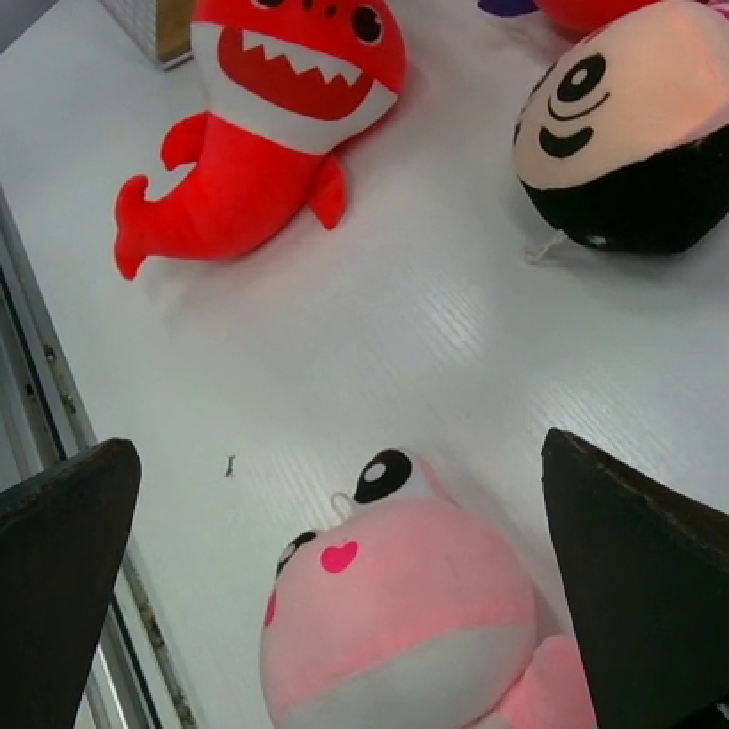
To line up with the pink plush seen at 408,671, the gripper must shift right.
Along where the gripper points, the separation between its tips and the red shark seen at 297,40 is 29.6 centimetres.
The depth of the pink striped animal seen at 640,132 is 25.8 centimetres.
